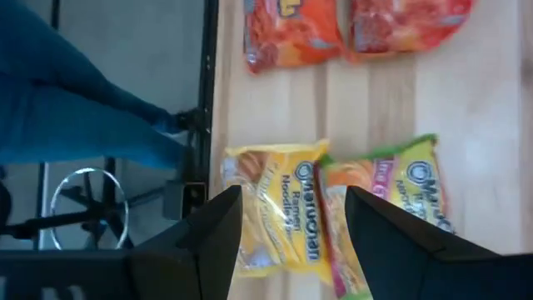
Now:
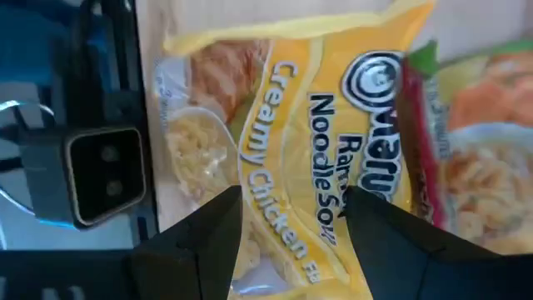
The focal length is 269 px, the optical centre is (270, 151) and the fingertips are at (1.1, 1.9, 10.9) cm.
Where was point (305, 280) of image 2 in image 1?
[279, 260]
